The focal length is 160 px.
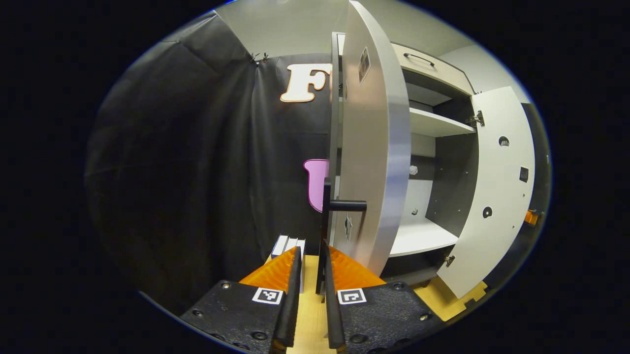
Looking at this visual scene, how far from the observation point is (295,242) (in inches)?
23.76

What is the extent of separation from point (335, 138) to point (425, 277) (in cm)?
68.6

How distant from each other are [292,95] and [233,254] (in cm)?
98.5

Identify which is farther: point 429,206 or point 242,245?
point 242,245

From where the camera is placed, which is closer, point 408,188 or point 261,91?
point 408,188

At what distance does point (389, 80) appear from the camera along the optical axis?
0.077 meters

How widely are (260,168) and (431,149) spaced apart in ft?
2.829

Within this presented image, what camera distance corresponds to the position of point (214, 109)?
458 mm

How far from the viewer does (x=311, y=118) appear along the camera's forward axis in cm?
71.7

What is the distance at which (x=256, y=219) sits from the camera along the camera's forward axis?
0.840 metres

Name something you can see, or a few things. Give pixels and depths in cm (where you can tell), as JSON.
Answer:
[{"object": "open shoe cabinet", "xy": [433, 148], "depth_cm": 57.2}, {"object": "small white box", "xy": [290, 244]}]

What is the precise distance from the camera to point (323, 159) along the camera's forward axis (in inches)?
29.73

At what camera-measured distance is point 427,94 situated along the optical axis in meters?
0.414

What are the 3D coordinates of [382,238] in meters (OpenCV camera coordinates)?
(0.047, 0.047, 0.097)

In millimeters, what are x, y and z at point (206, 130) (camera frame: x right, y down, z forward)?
(-392, -199, 442)

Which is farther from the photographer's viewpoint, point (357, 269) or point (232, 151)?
point (232, 151)

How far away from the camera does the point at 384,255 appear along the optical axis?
3.92 inches

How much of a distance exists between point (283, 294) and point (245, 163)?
788 mm
